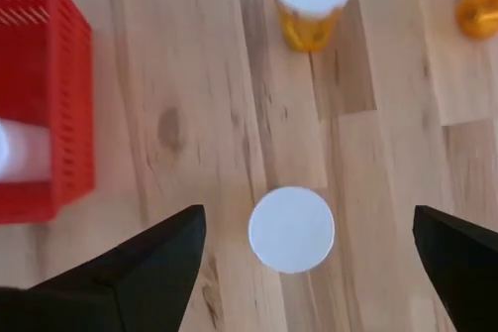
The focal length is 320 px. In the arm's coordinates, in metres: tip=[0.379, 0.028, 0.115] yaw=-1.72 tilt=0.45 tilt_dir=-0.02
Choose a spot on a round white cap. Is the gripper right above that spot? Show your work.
Round white cap: at (292, 227)
Going straight down, the gripper lands at: (311, 207)
Error right in the picture ≈ -0.010 m
Error up in the picture ≈ -0.010 m
Picture right, in the arm's axes = (cos(yaw), sin(yaw)) = (cos(-1.72), sin(-1.72)) = (-0.149, -0.989)
Picture up, in the arm's axes = (-sin(yaw), cos(yaw)) = (0.989, -0.149)
Move = error right × picture right + error up × picture up = -0.010 × (-0.149, -0.989) + (-0.010) × (0.989, -0.149) = (-0.008, 0.011) m
Goal = tip + move = (0.379, 0.028) + (-0.008, 0.011) = (0.371, 0.039) m
Length of the move = √((-0.008)² + 0.011²) = 0.014 m
Lined up (within 0.02 m)? 0.014 < 0.02, so yes
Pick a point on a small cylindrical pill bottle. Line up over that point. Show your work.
Small cylindrical pill bottle: at (497, 3)
Going straight down, the gripper lands at: (311, 207)
Error right in the picture ≈ 0.118 m
Error up in the picture ≈ 0.125 m
Picture right, in the arm's axes = (cos(yaw), sin(yaw)) = (cos(-1.72), sin(-1.72)) = (-0.149, -0.989)
Picture up, in the arm's axes = (-sin(yaw), cos(yaw)) = (0.989, -0.149)
Move = error right × picture right + error up × picture up = 0.118 × (-0.149, -0.989) + 0.125 × (0.989, -0.149) = (0.106, -0.135) m
Goal = tip + move = (0.379, 0.028) + (0.106, -0.135) = (0.485, -0.107) m
Length of the move = √(0.106² + (-0.135)²) = 0.172 m
Already lined up (within 0.02 m)? 0.172 ≥ 0.02, so no
